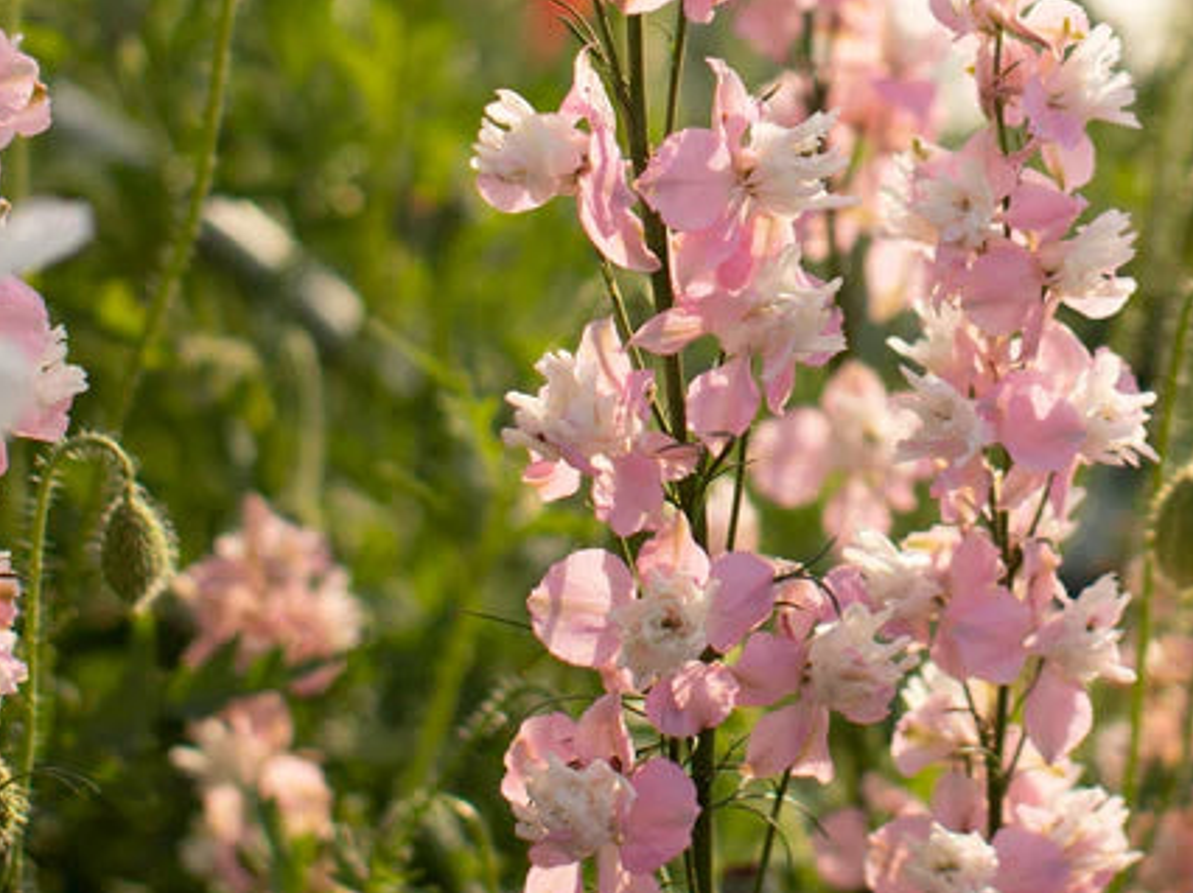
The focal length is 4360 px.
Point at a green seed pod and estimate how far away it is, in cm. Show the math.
Position in the image: (135, 547)
Endpoints: (133, 480), (138, 611)
Apparent size = sqrt((138 - 133)^2 + (611 - 480)^2) = 131 px
Physical size ≈ 2.1 cm
Distance from the camera = focal length * physical size / apparent size = 4360 * 2.1 / 131 = 69.9 cm
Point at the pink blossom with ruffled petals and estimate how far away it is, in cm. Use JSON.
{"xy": [595, 824], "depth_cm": 63.2}
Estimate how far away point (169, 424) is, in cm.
93.6
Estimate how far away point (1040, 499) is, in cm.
64.8
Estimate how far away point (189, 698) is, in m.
0.80
